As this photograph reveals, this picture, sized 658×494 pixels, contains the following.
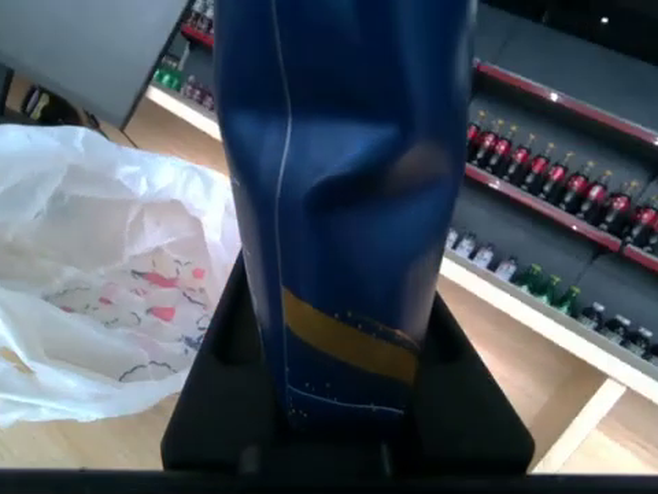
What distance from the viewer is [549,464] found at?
493mm

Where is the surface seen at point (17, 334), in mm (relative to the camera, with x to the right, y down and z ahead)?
(-172, 48, 230)

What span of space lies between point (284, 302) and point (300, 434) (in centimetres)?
2.5

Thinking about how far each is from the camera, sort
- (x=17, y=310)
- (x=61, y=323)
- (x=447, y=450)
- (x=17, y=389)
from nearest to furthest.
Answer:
(x=447, y=450) < (x=17, y=389) < (x=17, y=310) < (x=61, y=323)

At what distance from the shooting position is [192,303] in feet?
1.57

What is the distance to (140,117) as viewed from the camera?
0.78 m

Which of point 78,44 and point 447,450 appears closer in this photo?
point 447,450

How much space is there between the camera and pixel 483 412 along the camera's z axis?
0.07 m

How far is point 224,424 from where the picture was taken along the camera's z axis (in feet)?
0.23

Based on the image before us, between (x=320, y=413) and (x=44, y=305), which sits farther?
(x=44, y=305)

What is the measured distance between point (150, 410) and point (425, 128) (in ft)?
1.11

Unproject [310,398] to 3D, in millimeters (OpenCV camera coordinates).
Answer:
(-3, 23, 68)

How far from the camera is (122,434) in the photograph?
293mm

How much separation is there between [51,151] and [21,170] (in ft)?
0.09

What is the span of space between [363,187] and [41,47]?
0.79m

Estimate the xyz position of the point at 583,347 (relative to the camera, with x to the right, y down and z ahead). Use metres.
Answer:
(0.253, 0.101, 0.470)

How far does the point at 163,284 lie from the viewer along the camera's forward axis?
0.50m

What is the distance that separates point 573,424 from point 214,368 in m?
0.52

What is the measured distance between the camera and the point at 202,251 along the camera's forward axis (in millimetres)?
534

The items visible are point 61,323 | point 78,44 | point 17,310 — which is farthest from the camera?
point 78,44

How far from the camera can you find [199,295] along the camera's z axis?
506 mm

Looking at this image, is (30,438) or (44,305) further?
(44,305)

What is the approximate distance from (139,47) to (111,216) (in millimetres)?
310
